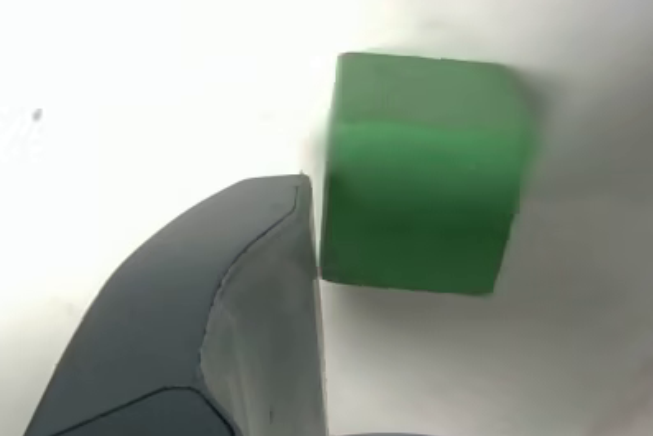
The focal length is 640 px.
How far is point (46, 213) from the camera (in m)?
0.19
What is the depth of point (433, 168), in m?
0.12
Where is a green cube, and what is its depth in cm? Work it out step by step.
Location: (426, 183)
Opposite edges: (326, 165), (523, 183)
Size in the image = sqrt((523 - 326)^2 + (183 - 165)^2) = 198 px
Physical size ≈ 3.8 cm
Distance = focal length * physical size / size in the image = 640 * 3.8 / 198 = 12.3 cm
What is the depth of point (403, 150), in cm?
12.2
